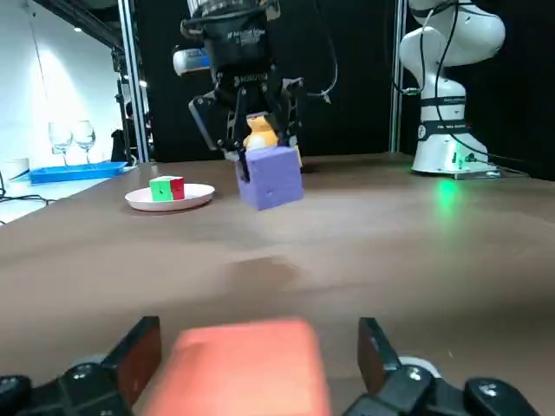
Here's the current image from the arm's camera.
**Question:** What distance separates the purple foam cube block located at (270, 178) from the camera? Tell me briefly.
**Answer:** 13 in from the camera.

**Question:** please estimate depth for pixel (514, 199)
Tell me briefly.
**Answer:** Depth: 26 in.

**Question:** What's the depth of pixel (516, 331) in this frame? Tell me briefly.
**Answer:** Its depth is about 10 in.

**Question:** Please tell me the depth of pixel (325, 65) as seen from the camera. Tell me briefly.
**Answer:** Its depth is about 58 in.

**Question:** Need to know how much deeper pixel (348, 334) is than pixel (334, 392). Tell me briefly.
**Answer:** That's about 2 in.

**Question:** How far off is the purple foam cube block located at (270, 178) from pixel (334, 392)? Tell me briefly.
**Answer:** About 8 in, straight-line.

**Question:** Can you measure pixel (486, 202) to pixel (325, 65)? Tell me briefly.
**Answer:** approx 42 in

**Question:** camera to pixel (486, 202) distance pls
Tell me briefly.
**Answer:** 25 in from the camera.

